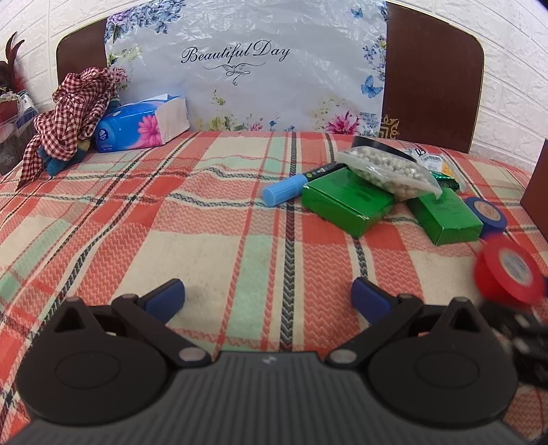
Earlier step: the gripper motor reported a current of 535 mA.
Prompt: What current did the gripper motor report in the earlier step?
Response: The gripper motor reported a current of 535 mA.

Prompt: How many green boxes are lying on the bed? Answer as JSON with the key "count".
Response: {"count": 2}

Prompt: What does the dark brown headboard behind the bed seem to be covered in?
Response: It seems to be covered in leather or imitation leather.

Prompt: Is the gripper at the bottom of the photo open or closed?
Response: Open, with its fingers apart

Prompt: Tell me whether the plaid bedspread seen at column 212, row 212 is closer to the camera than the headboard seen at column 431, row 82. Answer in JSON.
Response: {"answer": true}

